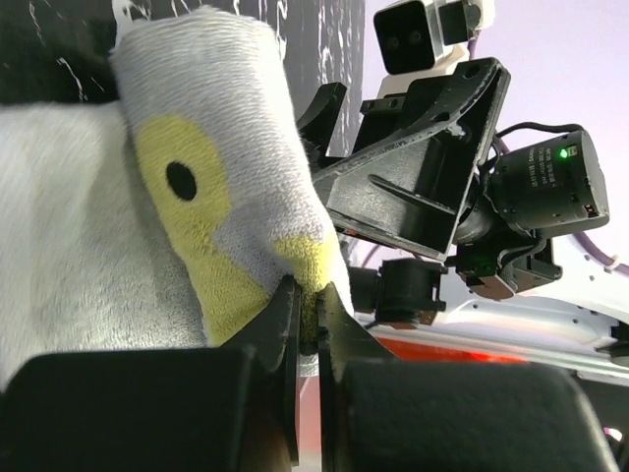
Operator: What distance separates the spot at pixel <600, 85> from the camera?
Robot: 60.7 centimetres from the camera.
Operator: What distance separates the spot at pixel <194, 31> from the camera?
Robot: 12.5 centimetres from the camera.
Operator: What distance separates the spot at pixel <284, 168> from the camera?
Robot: 12.9 centimetres from the camera.
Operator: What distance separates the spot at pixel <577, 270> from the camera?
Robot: 36.6 centimetres from the camera.
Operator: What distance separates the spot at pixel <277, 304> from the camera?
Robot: 11.1 centimetres from the camera.
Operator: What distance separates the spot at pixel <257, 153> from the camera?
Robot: 12.8 centimetres from the camera.
